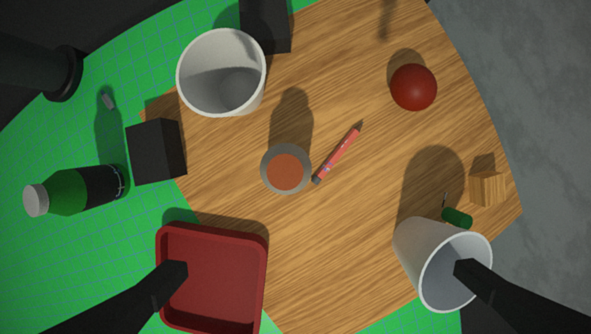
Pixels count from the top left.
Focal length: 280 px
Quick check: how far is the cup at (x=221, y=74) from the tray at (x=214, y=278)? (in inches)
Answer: About 10.1 inches apart.
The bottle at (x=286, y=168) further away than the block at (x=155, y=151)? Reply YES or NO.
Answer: NO
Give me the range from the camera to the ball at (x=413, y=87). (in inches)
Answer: I'd say 10.4 inches.
